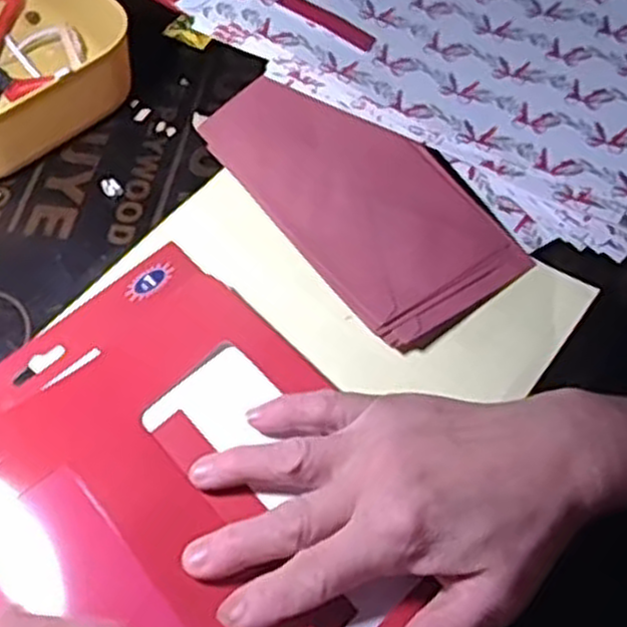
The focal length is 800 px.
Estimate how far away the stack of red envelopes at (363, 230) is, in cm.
43.6
